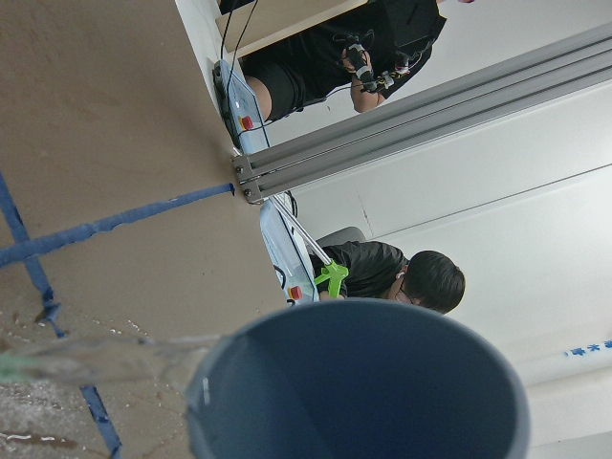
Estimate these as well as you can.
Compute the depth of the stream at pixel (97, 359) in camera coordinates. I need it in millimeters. 262 millimetres.
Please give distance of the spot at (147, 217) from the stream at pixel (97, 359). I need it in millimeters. 134 millimetres.
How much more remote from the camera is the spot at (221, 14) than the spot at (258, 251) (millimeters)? 644 millimetres.
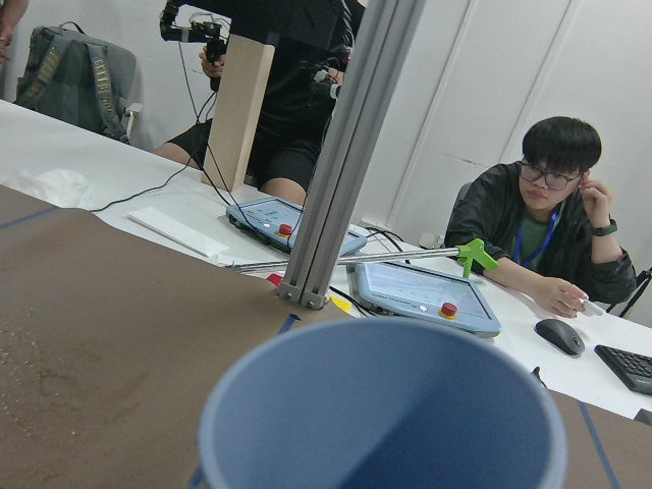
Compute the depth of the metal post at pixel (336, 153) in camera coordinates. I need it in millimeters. 565 millimetres.
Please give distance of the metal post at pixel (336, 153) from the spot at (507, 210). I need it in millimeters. 976 millimetres.
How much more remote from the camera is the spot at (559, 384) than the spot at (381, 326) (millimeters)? 644 millimetres.
